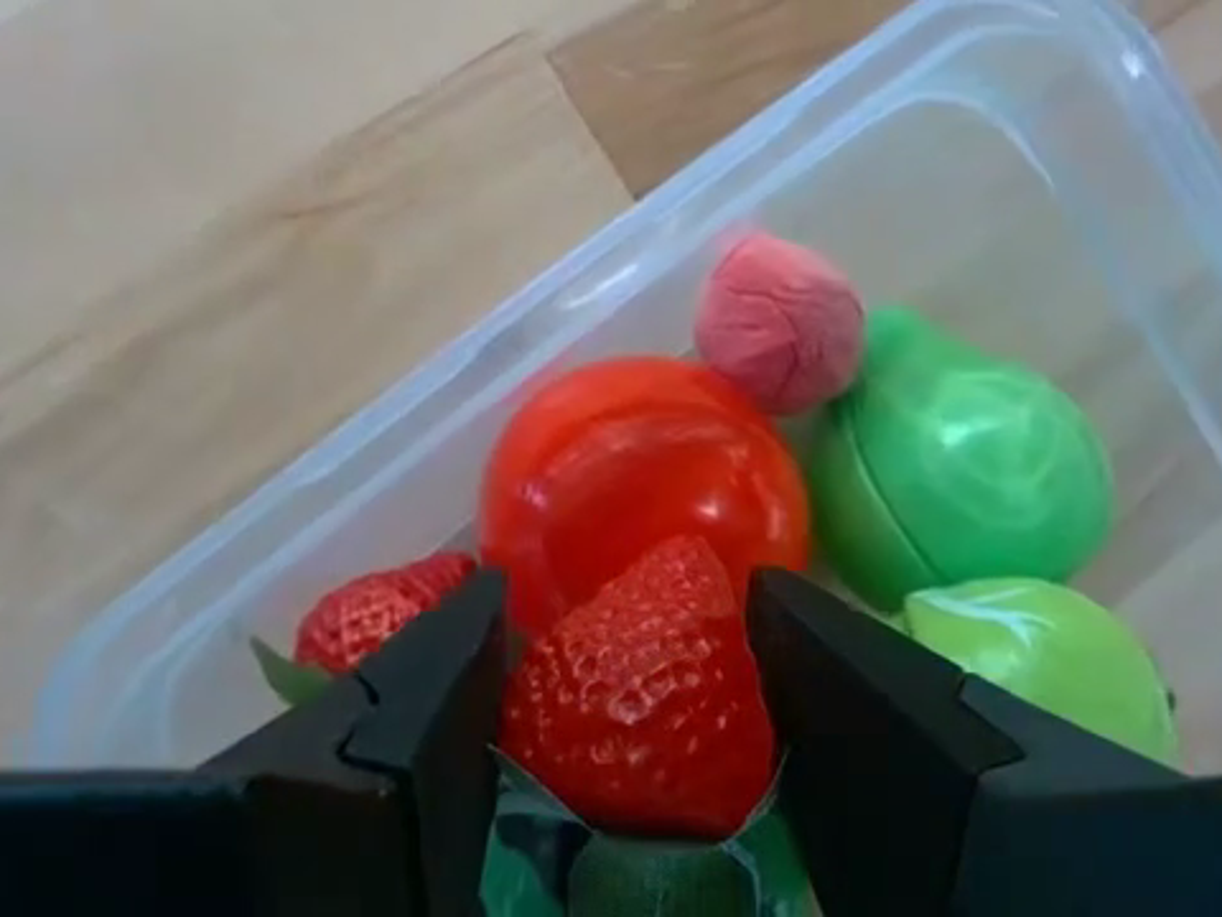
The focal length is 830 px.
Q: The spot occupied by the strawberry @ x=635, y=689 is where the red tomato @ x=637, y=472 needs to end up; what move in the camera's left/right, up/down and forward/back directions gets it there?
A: left 0.3 cm / down 2.3 cm / back 3.3 cm
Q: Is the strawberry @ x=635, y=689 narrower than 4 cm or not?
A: yes
